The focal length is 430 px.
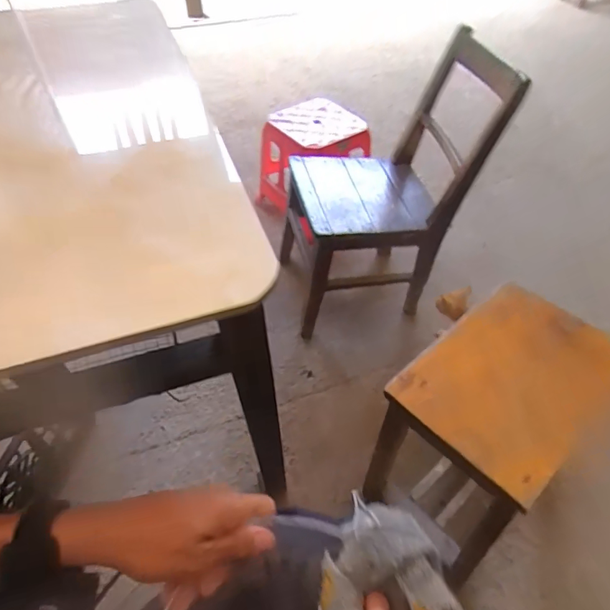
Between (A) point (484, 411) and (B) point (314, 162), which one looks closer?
(A) point (484, 411)

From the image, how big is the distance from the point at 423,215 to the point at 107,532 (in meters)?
0.958

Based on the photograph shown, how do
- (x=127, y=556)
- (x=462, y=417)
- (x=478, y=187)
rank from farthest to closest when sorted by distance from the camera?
(x=478, y=187), (x=462, y=417), (x=127, y=556)

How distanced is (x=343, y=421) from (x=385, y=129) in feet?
4.556

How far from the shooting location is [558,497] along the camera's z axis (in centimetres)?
92.1

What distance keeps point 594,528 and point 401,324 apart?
61.9 centimetres

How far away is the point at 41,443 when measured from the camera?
2.718ft

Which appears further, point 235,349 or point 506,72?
point 506,72

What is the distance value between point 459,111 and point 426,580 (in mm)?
1789

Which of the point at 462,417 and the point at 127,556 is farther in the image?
the point at 462,417

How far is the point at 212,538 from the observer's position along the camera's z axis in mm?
331

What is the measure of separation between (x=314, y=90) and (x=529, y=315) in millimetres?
1588

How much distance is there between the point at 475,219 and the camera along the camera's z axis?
1.418 m

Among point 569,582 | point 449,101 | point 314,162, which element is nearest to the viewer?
point 569,582

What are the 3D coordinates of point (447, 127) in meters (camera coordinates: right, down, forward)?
(0.567, -0.706, 1.732)

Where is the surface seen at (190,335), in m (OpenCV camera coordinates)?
(-0.136, 0.037, 0.516)

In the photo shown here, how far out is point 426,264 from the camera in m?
1.063

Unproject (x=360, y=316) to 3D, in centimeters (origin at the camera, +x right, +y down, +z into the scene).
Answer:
(15.6, 3.3, 122.7)

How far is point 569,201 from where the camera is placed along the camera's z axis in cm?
169.8

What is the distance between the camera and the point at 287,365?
43.49 inches

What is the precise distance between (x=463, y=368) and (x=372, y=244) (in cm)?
41.5

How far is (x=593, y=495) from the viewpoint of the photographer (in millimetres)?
899

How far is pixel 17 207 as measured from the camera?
39.7 cm
